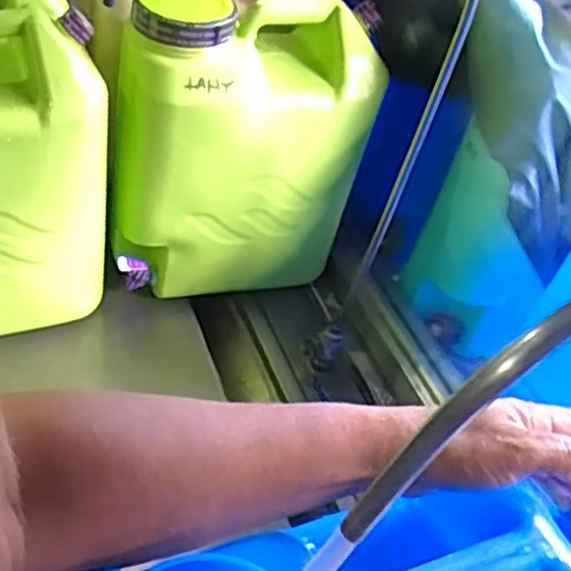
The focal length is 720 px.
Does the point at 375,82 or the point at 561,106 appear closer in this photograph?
the point at 561,106

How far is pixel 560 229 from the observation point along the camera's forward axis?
0.905 metres

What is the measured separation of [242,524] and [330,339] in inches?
25.32

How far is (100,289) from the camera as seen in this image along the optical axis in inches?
40.18

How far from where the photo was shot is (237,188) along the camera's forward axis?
95.2cm

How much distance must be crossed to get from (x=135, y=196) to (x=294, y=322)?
0.334 meters

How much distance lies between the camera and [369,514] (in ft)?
0.833

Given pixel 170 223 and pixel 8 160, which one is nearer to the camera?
pixel 8 160

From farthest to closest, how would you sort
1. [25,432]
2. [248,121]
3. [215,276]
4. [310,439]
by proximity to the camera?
[215,276], [248,121], [310,439], [25,432]

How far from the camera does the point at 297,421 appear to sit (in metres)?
0.409

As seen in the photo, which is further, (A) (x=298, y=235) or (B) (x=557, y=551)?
(A) (x=298, y=235)

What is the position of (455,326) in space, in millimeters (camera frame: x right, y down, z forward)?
(248, 62, 1122)

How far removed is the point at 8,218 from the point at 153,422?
0.537m

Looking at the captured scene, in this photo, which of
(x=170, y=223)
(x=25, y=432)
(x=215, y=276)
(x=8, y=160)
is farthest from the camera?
(x=215, y=276)

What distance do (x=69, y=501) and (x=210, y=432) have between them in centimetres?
8.3

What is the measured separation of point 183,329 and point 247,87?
0.401 m

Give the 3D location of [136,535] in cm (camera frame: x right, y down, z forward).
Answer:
(-7.6, 12.7, 35.5)

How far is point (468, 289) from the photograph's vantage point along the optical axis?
1066 mm

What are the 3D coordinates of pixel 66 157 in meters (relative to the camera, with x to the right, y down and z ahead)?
(-0.255, -0.148, 0.805)

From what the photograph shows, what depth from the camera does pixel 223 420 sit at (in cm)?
39.1

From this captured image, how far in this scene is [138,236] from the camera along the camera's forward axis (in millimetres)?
994

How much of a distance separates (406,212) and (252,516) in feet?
2.457

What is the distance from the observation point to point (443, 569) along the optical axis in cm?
38.3
